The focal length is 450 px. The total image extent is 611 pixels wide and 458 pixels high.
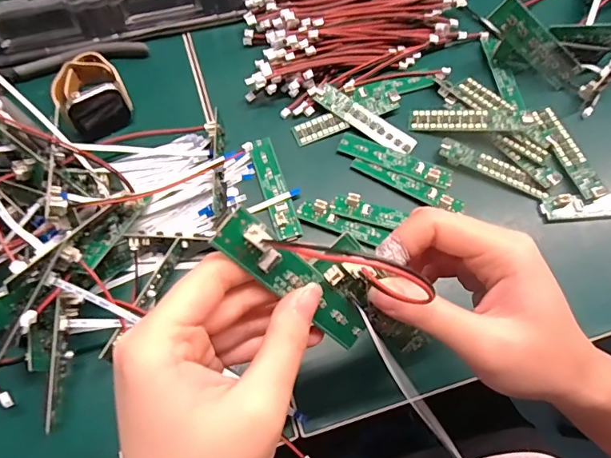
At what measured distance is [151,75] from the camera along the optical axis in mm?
366

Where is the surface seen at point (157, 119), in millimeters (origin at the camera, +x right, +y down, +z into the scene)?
(-115, -85, 347)

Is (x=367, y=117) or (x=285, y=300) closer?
(x=285, y=300)

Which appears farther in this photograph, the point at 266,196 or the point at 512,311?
the point at 266,196

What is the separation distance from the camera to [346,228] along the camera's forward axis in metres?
0.310

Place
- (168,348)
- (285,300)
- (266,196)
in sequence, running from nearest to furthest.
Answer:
(168,348) → (285,300) → (266,196)

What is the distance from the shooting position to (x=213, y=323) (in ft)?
0.551

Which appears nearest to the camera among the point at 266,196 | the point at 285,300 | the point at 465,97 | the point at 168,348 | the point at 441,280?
the point at 168,348

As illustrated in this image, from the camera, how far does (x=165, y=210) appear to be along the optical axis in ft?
1.039

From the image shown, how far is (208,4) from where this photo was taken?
37.4 cm

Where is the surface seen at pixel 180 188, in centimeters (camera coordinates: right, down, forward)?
(-9.1, -3.0, 32.4)

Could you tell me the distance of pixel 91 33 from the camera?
0.365 m

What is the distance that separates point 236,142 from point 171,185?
5.8 cm

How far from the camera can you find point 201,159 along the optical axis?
0.333 metres

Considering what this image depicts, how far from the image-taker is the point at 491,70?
36.6 centimetres

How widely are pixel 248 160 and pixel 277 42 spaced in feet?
0.320

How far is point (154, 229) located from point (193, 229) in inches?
1.07

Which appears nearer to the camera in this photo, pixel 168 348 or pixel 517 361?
pixel 168 348

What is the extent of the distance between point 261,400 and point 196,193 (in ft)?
0.668

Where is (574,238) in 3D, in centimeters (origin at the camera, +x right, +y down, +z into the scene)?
(18.6, 0.7, 31.7)

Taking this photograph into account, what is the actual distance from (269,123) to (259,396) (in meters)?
0.242

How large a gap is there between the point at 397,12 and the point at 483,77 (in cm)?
8.8

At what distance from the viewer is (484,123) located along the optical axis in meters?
0.333
